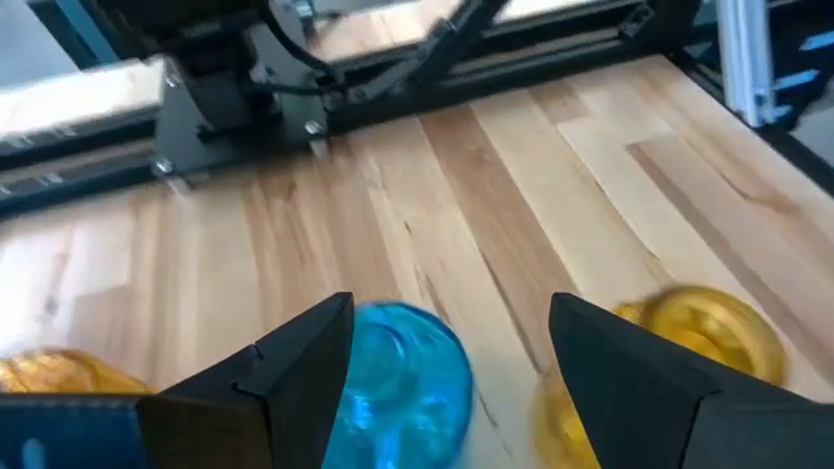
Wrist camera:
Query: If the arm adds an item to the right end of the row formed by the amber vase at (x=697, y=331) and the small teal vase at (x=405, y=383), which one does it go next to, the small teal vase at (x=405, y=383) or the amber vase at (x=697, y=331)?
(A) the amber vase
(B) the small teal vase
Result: A
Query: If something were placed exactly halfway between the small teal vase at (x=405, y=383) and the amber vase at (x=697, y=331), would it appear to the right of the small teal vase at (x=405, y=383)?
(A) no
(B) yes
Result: B
